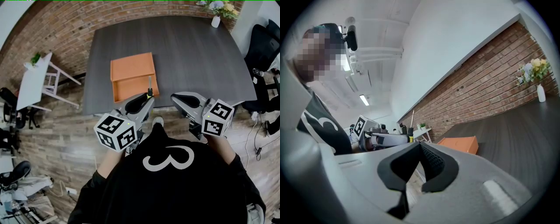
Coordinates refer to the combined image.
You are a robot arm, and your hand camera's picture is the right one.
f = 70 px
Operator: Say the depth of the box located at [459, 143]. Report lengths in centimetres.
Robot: 33 cm, roughly.
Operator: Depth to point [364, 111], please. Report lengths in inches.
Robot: 144 in from the camera.
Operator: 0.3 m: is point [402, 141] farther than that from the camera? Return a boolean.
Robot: False
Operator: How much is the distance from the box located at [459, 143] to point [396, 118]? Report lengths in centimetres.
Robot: It's about 393 cm.
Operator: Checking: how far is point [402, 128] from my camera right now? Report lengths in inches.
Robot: I'd say 101 in.
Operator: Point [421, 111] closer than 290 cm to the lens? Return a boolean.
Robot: True
